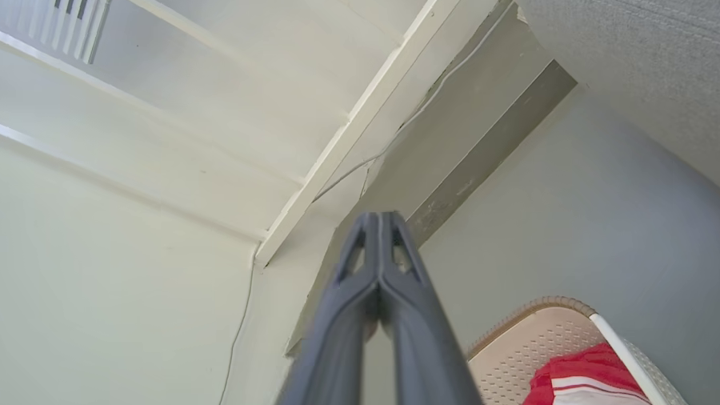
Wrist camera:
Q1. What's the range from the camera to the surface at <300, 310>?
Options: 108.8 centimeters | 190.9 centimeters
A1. 108.8 centimeters

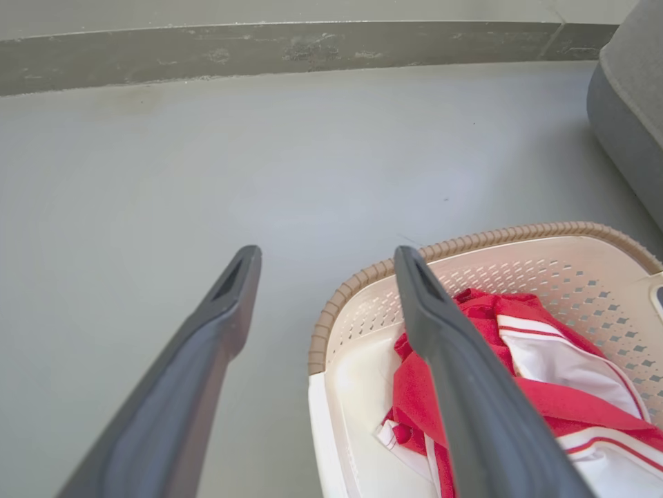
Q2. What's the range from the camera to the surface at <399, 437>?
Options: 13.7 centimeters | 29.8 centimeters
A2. 29.8 centimeters

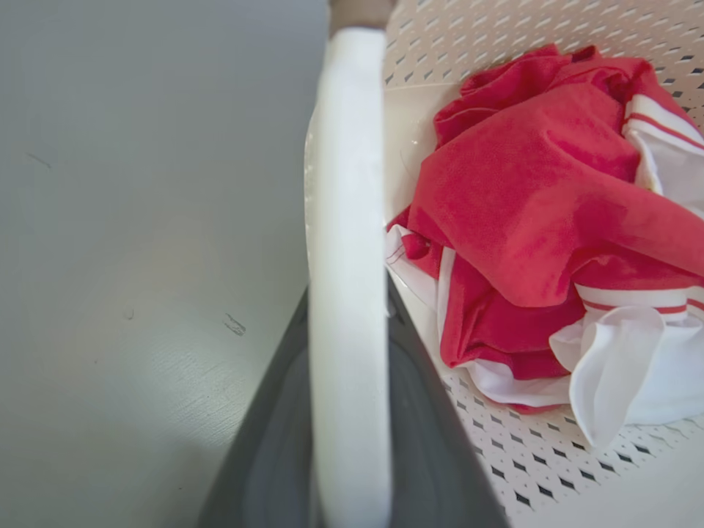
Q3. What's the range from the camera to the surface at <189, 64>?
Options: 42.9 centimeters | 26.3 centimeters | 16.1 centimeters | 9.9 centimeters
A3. 26.3 centimeters

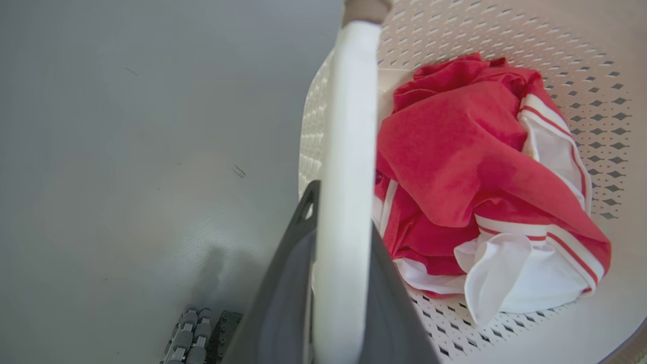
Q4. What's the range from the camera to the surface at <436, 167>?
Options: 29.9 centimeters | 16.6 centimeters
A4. 16.6 centimeters

